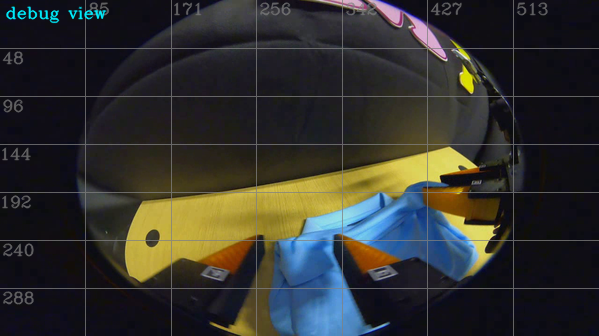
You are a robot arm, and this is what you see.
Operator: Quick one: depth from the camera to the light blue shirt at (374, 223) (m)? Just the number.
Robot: 0.179
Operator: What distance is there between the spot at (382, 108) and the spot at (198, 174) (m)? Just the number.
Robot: 0.295
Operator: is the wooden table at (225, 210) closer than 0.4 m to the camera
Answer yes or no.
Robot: yes
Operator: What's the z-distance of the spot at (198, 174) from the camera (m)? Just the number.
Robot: 0.196
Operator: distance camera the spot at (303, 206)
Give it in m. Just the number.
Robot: 0.230
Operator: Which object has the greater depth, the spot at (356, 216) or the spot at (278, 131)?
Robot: spot at (356, 216)
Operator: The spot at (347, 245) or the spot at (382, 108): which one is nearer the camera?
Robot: spot at (347, 245)
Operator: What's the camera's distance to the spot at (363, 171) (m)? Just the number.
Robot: 0.293
